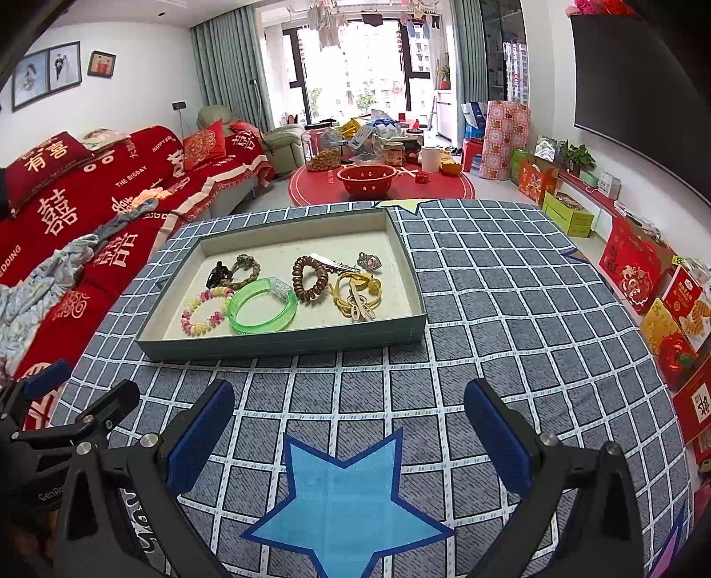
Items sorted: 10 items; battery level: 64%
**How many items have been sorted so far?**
10 items have been sorted.

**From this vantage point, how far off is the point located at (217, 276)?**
Approx. 322 mm.

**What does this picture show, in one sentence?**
It shows a shallow tray of bracelets and small accessories on a cloth-covered table in a living room, with dark robot grippers in the foreground.

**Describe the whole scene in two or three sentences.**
A robot's gripper arms reach over a table covered with a grey grid-patterned cloth, where a shallow tray holds several bracelets and other small accessories. Behind it is a living room with a sofa draped in red covers, a round table with a red cloth piled with items, and a large dark television on the right wall. Colourful boxes line the floor on the right, and bright windows open at the back.

